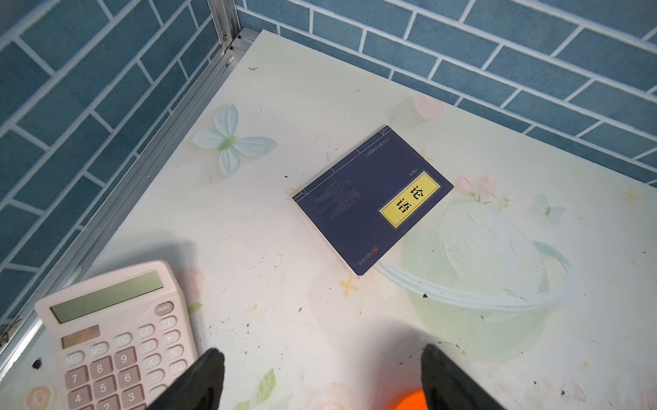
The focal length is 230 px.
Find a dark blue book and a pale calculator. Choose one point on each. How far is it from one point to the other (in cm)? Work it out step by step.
Dark blue book: at (366, 201), depth: about 30.6 cm
Pale calculator: at (115, 319), depth: about 22.4 cm
Gap in the image plane: about 28.3 cm
Depth gap = 30.6 - 22.4 = 8.2 cm
Distance = sqrt(gap in the image plane^2 + depth gap^2) = sqrt(28.3^2 + 8.2^2) = 29.5 cm
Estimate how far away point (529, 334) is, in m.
0.277
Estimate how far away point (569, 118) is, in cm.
34.6
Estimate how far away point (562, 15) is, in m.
0.269
